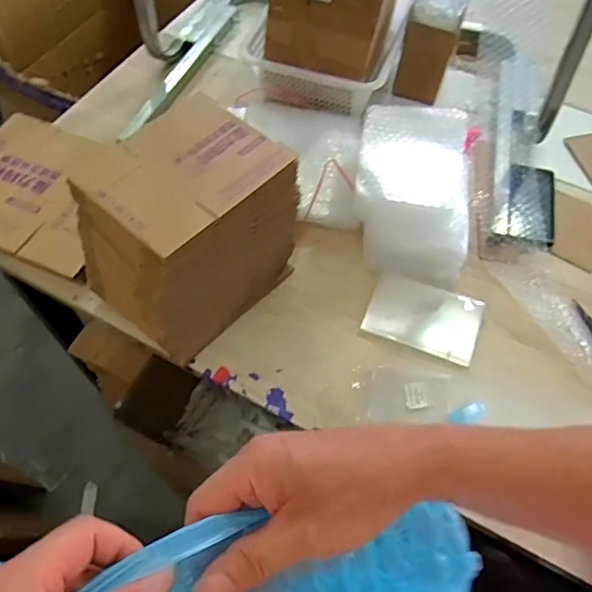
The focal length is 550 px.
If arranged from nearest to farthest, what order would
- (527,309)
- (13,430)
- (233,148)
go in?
1. (233,148)
2. (527,309)
3. (13,430)

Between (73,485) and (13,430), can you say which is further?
(13,430)

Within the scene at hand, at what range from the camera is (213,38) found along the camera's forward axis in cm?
115.4

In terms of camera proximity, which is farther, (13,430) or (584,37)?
(13,430)

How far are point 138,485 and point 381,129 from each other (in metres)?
1.112

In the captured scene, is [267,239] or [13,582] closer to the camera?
[13,582]

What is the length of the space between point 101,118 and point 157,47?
0.606 feet

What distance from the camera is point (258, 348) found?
2.572ft

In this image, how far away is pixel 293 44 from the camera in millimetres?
961

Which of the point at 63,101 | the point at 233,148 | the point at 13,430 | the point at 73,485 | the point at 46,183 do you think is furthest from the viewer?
the point at 13,430

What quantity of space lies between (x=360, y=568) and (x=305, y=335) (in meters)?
0.433

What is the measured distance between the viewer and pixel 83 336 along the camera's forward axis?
1148mm

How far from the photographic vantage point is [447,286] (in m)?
0.883

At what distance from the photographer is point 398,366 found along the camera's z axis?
76.1 cm

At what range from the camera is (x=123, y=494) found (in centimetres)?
144.2

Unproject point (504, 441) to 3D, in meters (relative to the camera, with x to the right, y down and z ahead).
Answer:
(0.110, 0.077, 0.290)

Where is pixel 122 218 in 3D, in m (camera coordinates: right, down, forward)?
(-0.203, -0.090, 0.645)

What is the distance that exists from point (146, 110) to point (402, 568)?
2.902ft

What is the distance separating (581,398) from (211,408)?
2.243 ft

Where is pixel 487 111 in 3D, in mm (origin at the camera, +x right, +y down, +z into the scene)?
(360, -347, 1036)

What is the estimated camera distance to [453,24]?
3.129 ft

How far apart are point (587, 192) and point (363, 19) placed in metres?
0.485

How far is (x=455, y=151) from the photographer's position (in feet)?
2.735
